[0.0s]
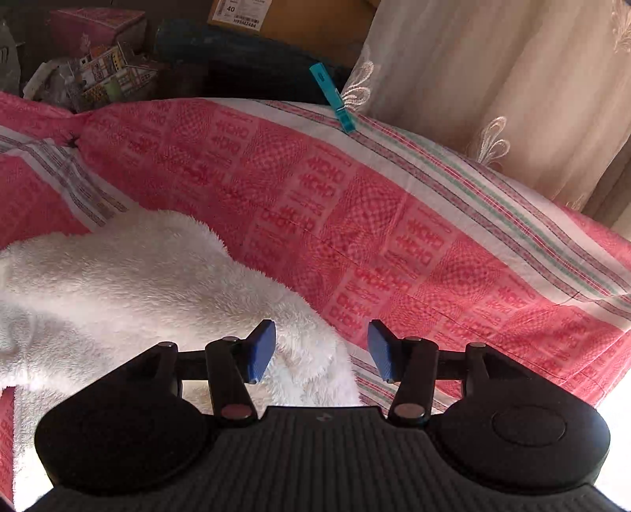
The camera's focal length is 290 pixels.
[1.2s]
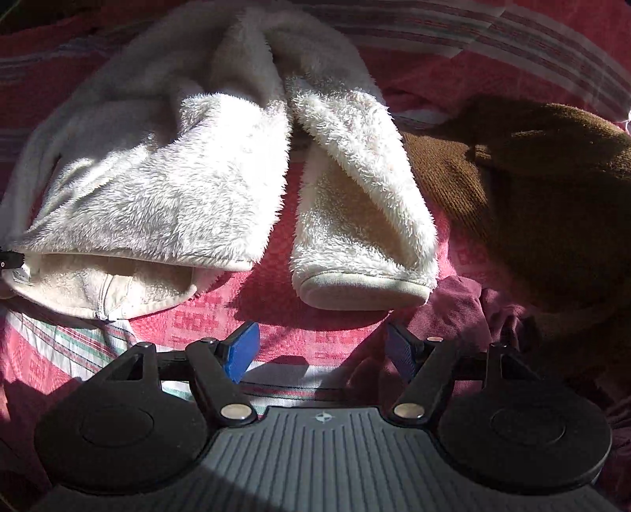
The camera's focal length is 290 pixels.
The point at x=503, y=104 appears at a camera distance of 24.9 cm.
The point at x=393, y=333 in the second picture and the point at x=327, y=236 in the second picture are 8.6 cm apart.
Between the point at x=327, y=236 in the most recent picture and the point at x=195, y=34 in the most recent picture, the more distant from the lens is the point at x=195, y=34 in the most recent picture.
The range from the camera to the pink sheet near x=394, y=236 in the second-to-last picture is 24.2 cm.
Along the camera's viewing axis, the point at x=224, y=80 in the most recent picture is 23.0 cm out.
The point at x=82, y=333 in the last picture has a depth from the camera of 17.0 cm.
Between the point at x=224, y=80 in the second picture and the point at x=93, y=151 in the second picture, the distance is 16.6 cm.
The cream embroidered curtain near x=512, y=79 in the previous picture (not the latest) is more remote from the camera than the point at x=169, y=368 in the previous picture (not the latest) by 11.0 cm.
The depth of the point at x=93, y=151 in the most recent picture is 23.3 cm.
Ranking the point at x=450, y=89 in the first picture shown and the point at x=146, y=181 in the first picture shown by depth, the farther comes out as the point at x=146, y=181 in the first picture shown.
